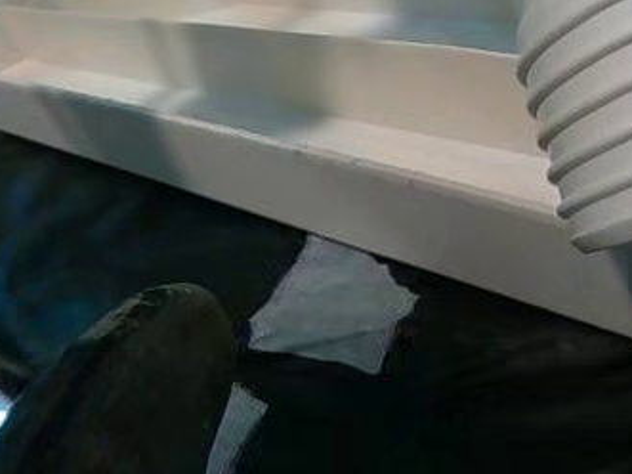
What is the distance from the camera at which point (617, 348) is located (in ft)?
0.532

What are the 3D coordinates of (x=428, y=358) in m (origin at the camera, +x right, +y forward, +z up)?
(0.026, 0.178, -0.028)

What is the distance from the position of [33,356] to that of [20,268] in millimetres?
48

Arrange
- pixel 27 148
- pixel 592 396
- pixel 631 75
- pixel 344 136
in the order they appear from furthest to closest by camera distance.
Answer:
1. pixel 27 148
2. pixel 344 136
3. pixel 592 396
4. pixel 631 75

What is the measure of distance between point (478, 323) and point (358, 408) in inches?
1.33

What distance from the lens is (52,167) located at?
32.2 cm

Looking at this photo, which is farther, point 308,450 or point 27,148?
point 27,148

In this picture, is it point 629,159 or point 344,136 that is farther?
point 344,136

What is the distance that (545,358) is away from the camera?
0.167 meters

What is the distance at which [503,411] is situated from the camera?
0.528 feet

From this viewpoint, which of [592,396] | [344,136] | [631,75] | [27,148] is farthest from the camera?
[27,148]

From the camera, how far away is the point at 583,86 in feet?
0.268

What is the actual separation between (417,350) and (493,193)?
44 millimetres

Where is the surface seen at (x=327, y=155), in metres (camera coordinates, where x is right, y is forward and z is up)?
(0.003, 0.186, 0.020)

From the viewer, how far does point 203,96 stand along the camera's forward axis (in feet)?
0.946

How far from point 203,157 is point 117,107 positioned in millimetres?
35

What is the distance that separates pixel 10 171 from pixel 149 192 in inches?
3.46

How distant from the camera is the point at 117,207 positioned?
0.916ft

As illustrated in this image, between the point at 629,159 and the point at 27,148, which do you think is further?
the point at 27,148

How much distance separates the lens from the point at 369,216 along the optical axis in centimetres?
19.4

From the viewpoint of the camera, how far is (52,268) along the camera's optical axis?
0.266 m

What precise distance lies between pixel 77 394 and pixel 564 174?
0.187 feet

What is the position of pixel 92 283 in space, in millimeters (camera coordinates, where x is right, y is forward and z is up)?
(-69, 250, -14)
